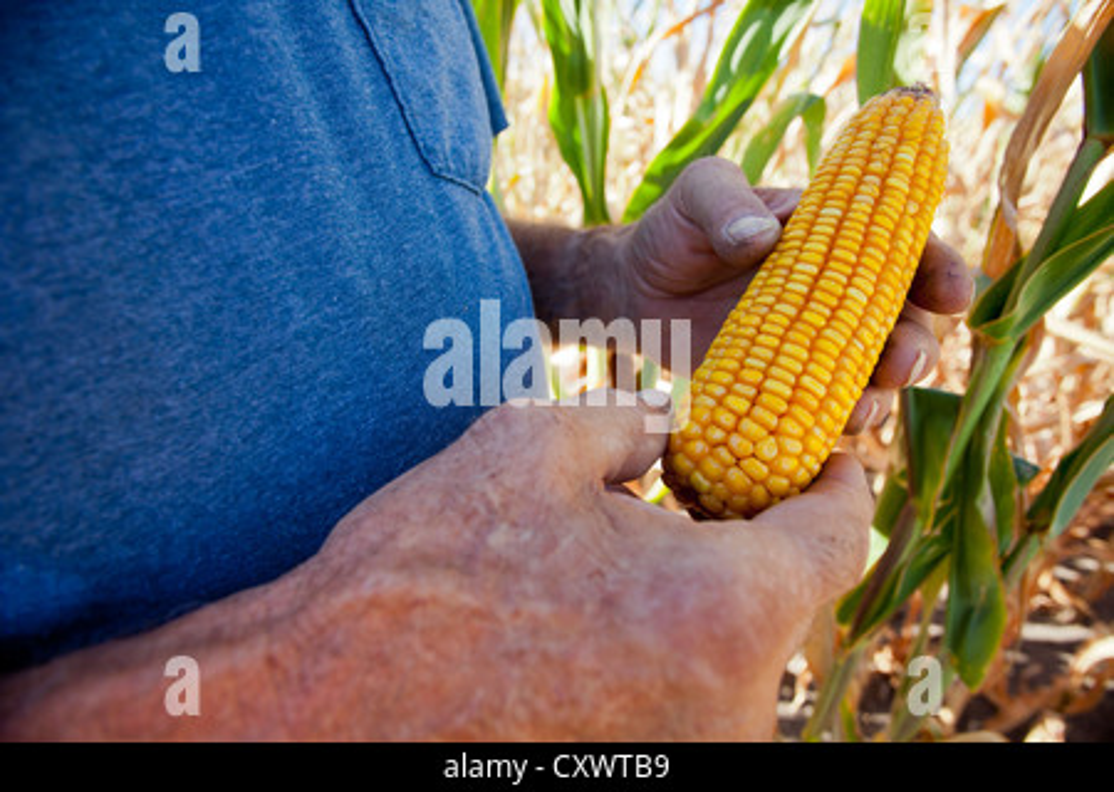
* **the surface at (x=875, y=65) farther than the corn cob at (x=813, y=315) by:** 4.7 inches
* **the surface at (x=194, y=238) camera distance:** 8.7 inches
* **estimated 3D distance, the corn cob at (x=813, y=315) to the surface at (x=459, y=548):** 6.5 inches
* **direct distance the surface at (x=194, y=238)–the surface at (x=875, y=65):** 13.7 inches
